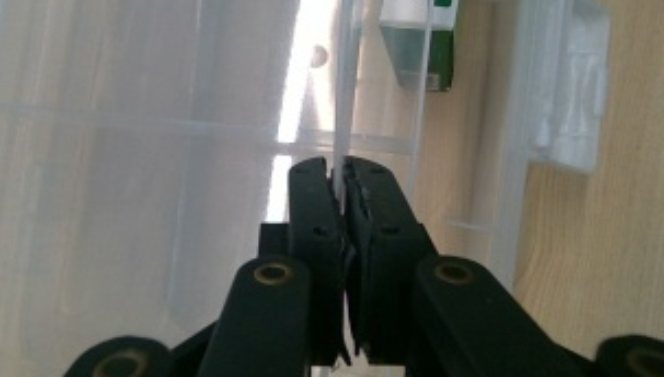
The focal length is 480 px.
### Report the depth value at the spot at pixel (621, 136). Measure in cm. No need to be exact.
25 cm

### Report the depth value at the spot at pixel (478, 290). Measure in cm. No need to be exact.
7 cm

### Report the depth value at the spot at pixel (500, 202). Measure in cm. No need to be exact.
17 cm

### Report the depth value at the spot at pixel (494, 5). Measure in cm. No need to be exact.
26 cm

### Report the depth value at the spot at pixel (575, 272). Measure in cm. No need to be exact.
25 cm

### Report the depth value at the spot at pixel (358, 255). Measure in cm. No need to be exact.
9 cm

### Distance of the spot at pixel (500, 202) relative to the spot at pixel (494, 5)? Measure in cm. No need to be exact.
14 cm

